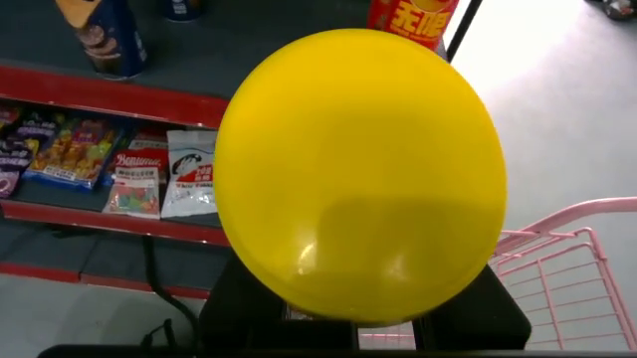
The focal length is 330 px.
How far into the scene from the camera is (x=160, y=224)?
2.446 feet

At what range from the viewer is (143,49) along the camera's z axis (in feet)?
1.299

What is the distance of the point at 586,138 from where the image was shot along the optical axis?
5.927 ft

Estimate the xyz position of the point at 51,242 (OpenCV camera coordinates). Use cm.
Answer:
(-87.4, 20.3, 107.3)

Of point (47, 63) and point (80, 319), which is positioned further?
point (80, 319)

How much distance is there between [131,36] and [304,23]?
26.0cm

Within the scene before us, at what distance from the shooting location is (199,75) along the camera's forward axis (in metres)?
0.422

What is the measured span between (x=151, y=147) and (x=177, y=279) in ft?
1.596

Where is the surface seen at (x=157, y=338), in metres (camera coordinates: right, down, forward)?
(-0.514, 0.509, 1.051)

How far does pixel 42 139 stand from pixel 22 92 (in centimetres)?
49.8

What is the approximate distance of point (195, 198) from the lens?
2.472ft

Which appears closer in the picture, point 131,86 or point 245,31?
point 131,86

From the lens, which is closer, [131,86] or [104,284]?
[131,86]

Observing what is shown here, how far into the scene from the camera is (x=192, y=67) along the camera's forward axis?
1.409ft

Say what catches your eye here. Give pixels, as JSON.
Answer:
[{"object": "yellow-lidded maroon crisp tube", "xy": [358, 174]}]

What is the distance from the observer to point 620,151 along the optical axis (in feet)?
5.859

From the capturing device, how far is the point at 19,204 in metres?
0.732

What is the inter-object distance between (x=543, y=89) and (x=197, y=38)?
213.0cm
